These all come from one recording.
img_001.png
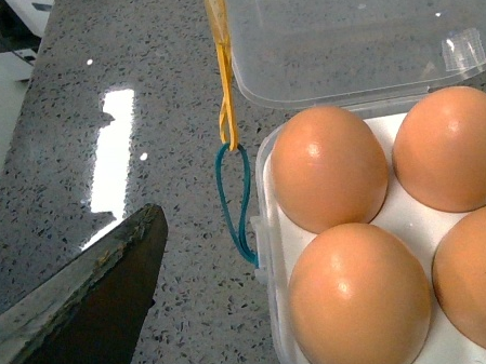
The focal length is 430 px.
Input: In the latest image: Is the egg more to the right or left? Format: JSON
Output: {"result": "right"}
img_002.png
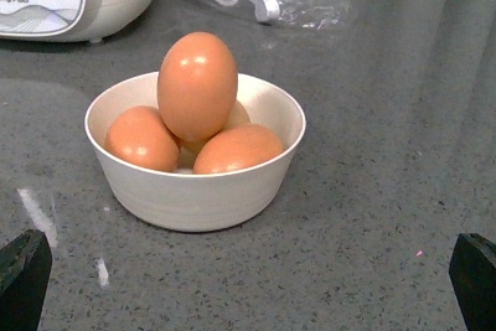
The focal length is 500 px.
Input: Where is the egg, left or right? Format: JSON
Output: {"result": "left"}
